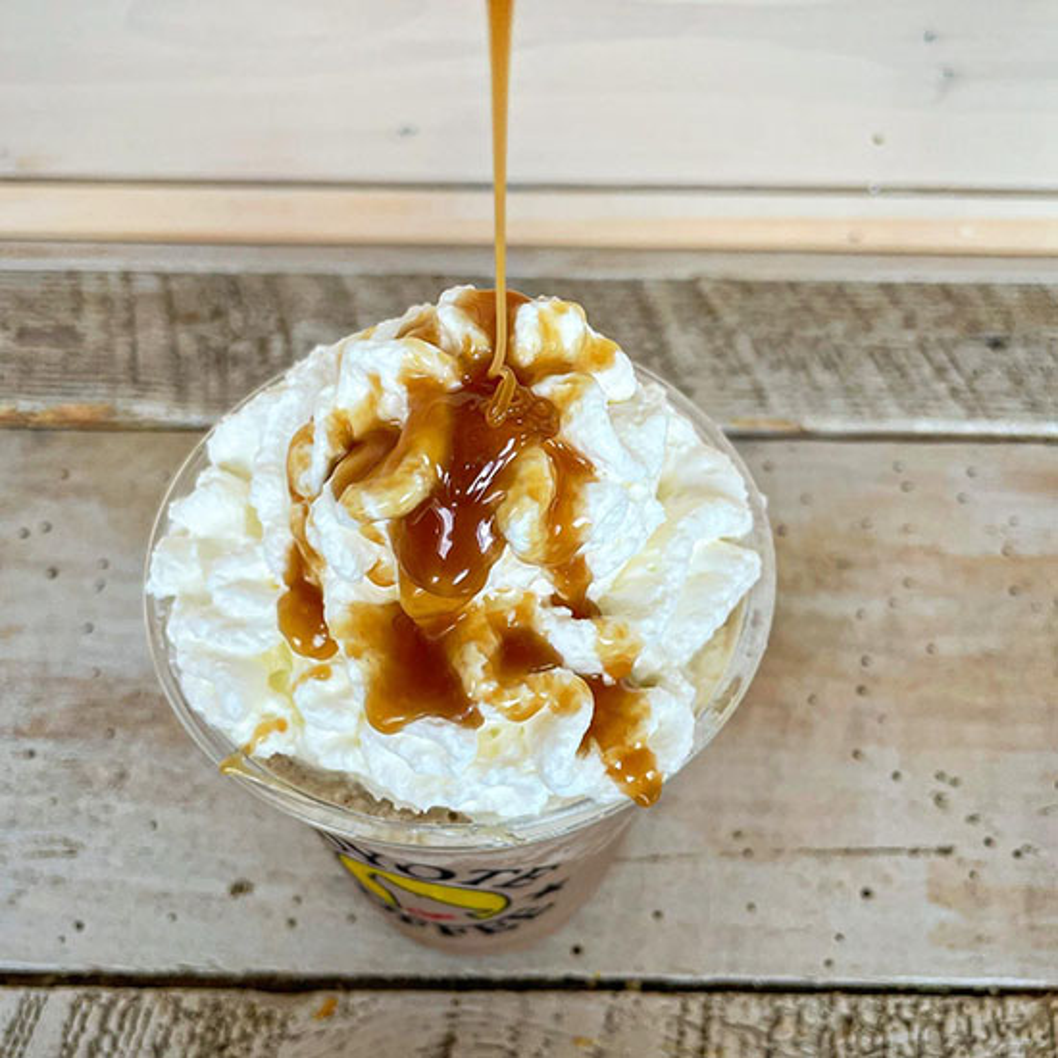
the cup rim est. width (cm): 9.3
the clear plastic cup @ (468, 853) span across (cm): 10.3
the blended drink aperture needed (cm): 10.0
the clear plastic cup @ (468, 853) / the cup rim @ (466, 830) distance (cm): 0.8
